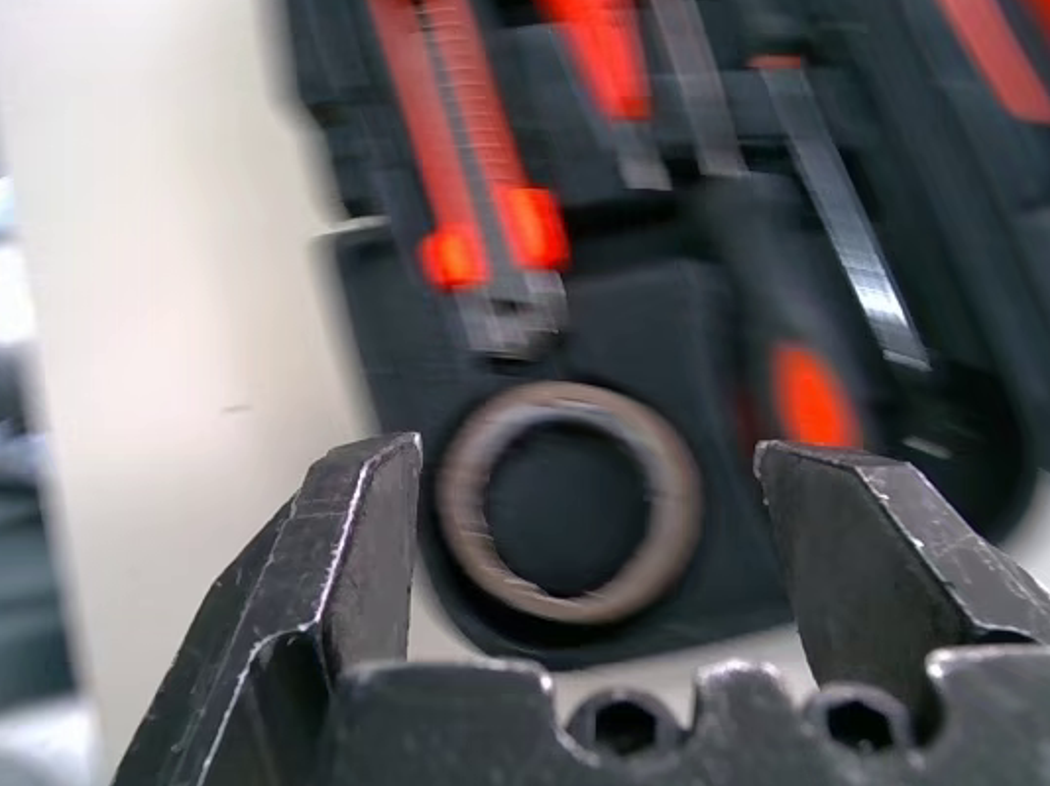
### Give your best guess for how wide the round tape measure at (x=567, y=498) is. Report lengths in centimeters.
The round tape measure at (x=567, y=498) is roughly 5 cm across.

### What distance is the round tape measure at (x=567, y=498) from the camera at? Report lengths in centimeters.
In this image, the depth of the round tape measure at (x=567, y=498) is roughly 16 cm.

